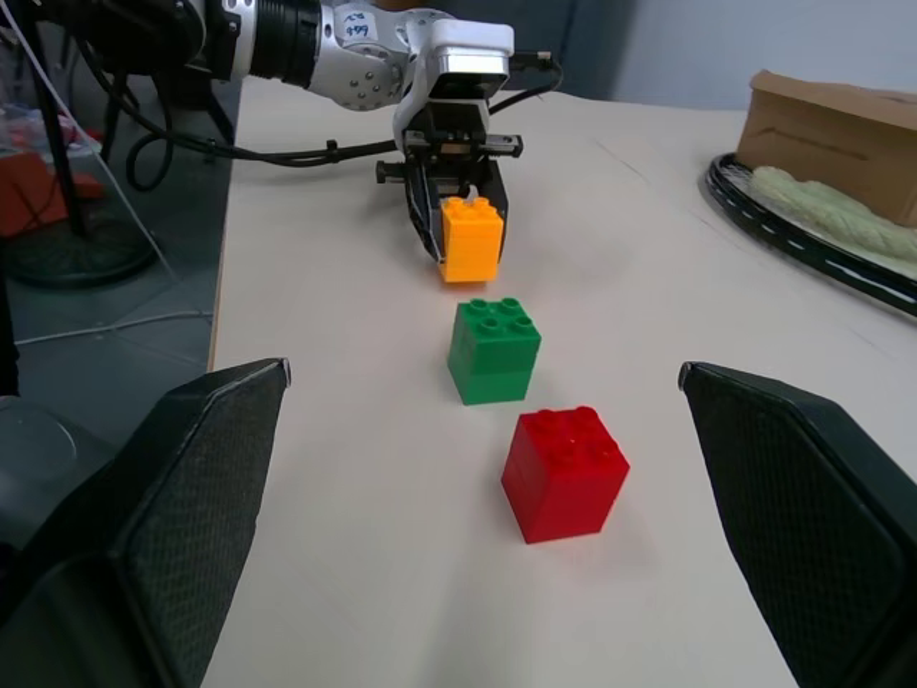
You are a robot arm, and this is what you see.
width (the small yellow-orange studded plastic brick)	3.1 centimeters.
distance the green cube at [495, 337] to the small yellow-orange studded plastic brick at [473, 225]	8.9 centimeters.
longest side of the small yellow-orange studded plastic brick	4.5 centimeters.
